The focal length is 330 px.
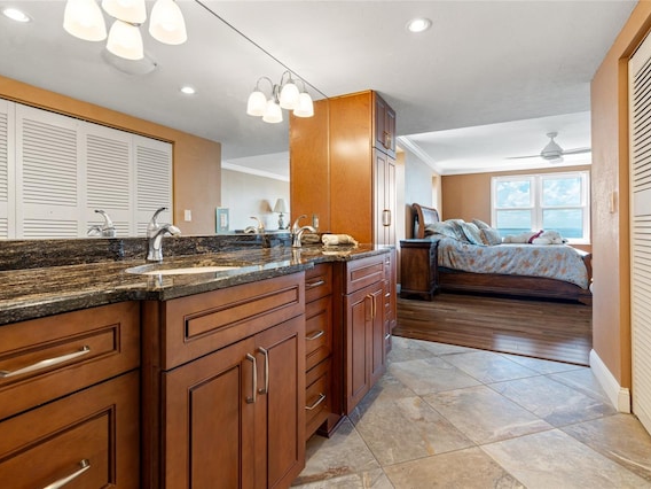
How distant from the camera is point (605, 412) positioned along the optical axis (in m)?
1.80

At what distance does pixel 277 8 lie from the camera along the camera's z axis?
67.5 inches

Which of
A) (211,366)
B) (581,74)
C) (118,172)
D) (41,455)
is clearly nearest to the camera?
(41,455)

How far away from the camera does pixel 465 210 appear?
25.6ft

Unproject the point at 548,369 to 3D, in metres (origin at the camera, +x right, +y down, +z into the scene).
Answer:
(1.59, 0.88, 2.35)

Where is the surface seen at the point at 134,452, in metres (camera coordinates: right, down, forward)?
(-0.43, 0.46, 0.74)

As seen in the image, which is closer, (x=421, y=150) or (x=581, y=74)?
(x=581, y=74)

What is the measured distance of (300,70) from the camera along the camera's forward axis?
237 centimetres

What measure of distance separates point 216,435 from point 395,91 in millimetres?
2726

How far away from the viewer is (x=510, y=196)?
750 centimetres

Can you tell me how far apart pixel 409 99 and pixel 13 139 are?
2.71m

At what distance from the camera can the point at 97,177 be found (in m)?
1.29

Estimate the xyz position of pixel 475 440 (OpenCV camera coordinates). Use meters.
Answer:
(0.71, 0.93, 1.58)

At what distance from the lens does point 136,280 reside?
33.7 inches

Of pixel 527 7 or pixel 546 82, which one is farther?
pixel 546 82

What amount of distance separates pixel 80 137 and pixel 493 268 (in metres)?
4.81

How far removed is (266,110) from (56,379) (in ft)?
6.39

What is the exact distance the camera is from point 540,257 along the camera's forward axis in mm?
4422

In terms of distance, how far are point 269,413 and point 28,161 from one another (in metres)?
1.16

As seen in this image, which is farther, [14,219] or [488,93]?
[488,93]

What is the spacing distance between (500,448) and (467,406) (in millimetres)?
362

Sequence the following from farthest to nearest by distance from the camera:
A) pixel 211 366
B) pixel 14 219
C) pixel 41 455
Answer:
pixel 14 219 > pixel 211 366 > pixel 41 455

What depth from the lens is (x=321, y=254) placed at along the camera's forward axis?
1.81 m
